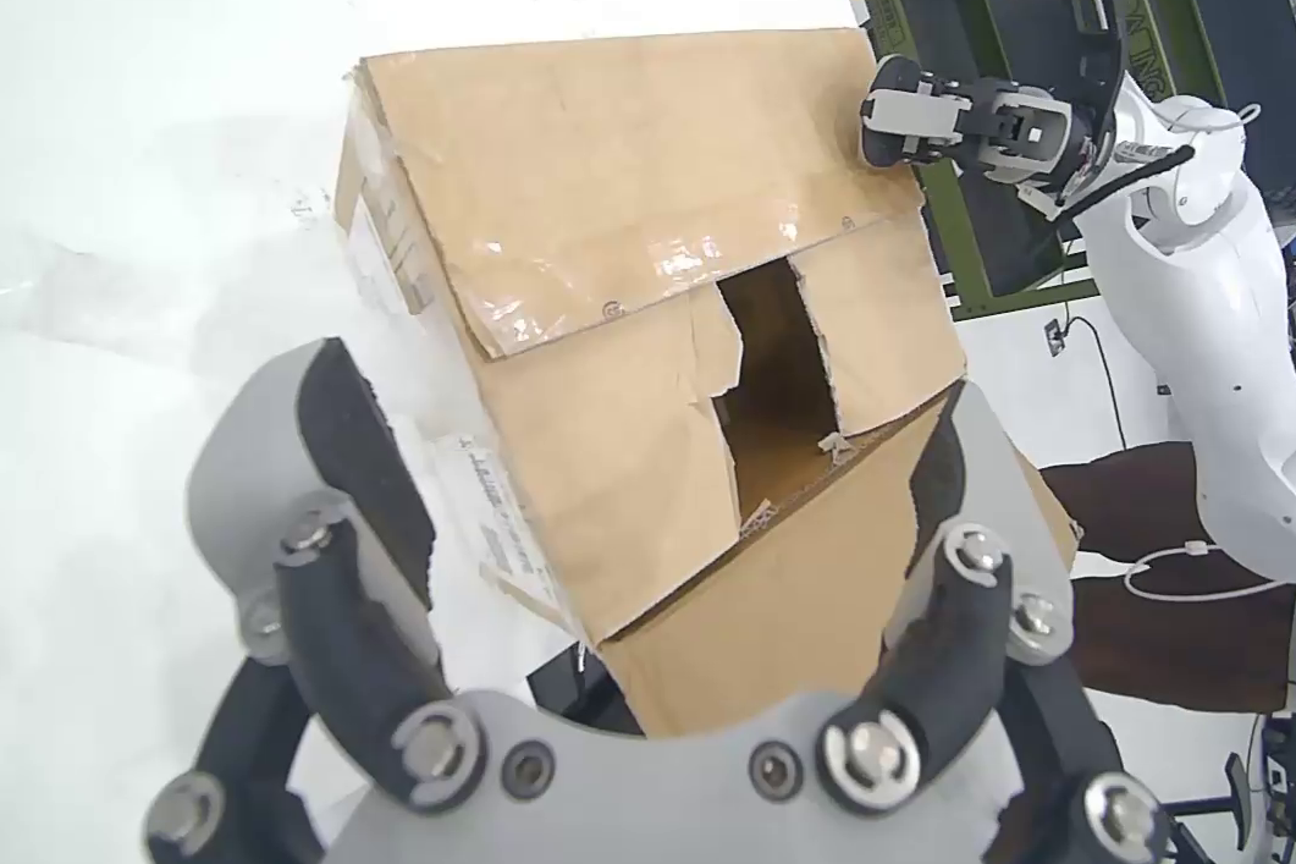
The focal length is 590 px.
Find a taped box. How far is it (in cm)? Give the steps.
Pixel: (694, 319)
Endpoints: (635, 40), (669, 644)
Apparent size = sqrt((669 - 635)^2 + (644 - 40)^2) = 605 px
Real size ≈ 27.1 cm
Distance from the camera = focal length * real size / apparent size = 590 * 27.1 / 605 = 26.4 cm
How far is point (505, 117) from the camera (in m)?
0.229
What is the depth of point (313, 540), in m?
0.074
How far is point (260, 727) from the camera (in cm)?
7.3
